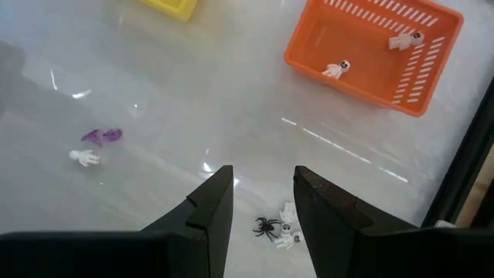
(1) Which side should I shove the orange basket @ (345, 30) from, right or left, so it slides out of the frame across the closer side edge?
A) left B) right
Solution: A) left
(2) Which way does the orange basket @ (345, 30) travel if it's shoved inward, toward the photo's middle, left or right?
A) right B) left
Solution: B) left
